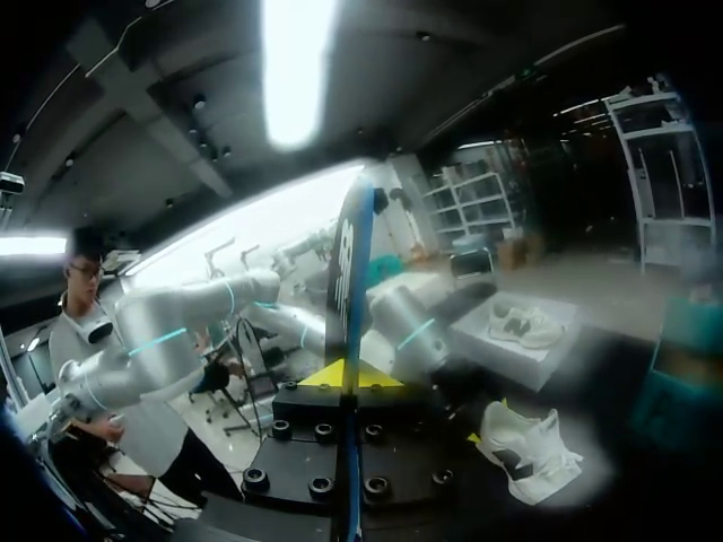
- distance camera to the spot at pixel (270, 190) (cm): 423.4
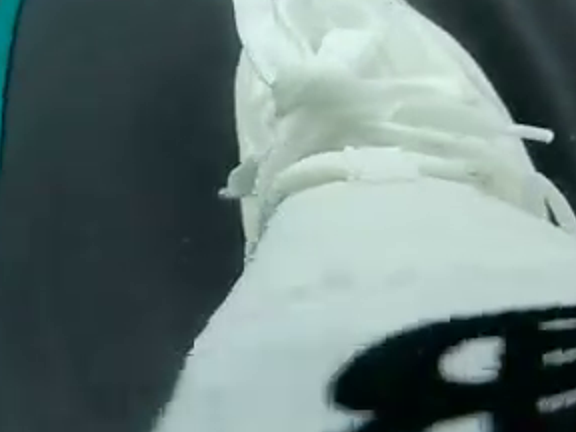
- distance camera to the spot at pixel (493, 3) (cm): 17.8
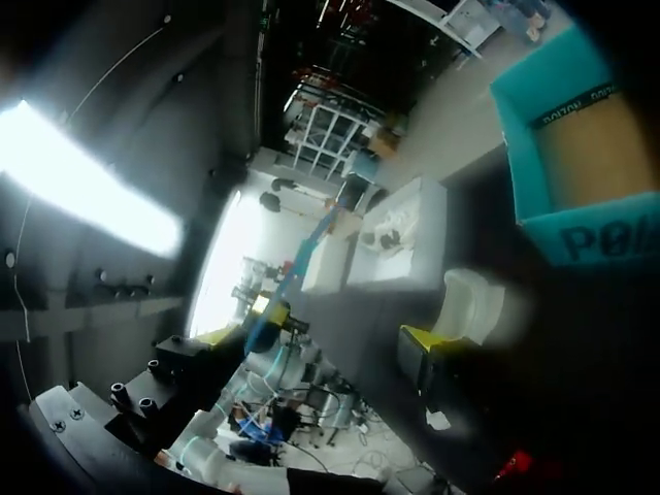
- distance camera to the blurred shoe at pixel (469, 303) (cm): 29.2
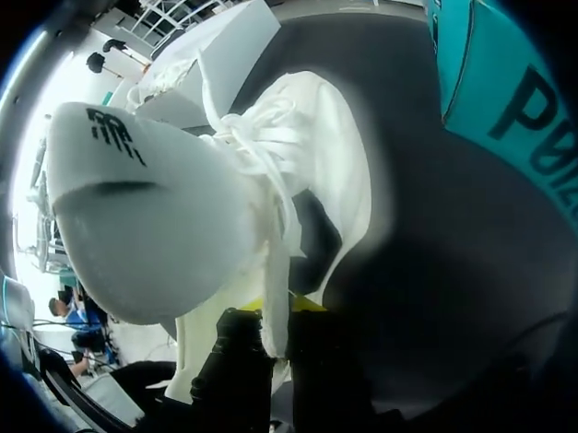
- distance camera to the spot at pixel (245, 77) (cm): 26.2
